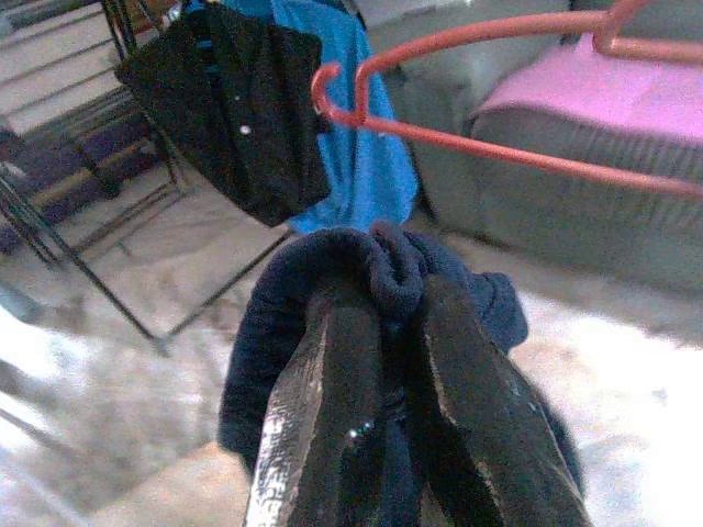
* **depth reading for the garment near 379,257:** 8.5 cm
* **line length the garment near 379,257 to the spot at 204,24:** 81.8 cm
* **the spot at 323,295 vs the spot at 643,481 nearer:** The spot at 323,295
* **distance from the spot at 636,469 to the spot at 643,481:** 2.1 cm
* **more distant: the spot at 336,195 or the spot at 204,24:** The spot at 336,195
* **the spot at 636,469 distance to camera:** 78.9 cm
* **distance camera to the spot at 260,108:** 80.0 cm
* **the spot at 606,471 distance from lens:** 79.5 cm
